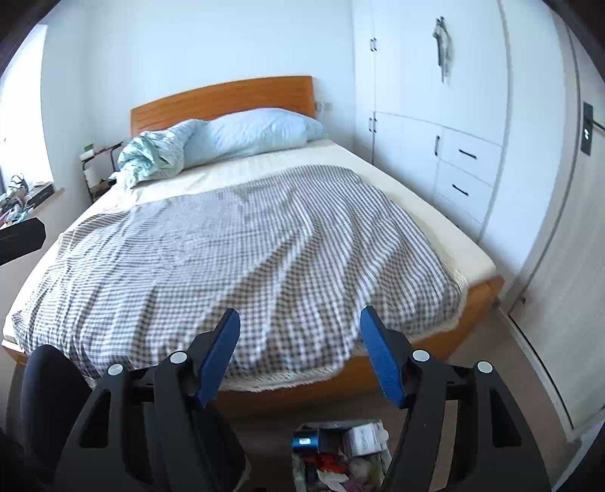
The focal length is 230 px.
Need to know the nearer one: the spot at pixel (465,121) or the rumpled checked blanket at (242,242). The rumpled checked blanket at (242,242).
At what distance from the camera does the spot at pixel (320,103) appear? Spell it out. Seventy-four inches.
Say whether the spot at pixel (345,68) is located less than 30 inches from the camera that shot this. No.
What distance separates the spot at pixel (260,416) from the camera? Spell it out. Twenty-four inches.
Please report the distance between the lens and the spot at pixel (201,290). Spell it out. Eighteen inches.
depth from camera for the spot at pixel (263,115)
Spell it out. Fifty-four inches.
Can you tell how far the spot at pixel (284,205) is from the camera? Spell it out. Thirty inches.
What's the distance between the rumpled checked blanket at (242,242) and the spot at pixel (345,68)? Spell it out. Eighty-four inches.
